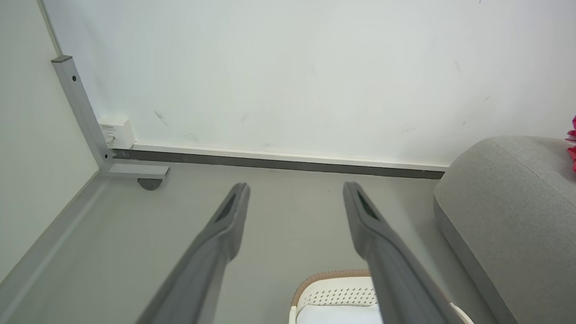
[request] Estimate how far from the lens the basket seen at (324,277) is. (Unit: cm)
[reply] Around 41.2 centimeters.
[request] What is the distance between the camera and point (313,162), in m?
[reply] Around 0.875 meters.
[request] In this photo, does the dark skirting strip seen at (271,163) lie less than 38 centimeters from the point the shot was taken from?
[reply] No.
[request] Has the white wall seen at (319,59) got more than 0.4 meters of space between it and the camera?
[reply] Yes.
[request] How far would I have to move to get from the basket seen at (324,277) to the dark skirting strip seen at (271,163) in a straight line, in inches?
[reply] Around 20.7 inches.
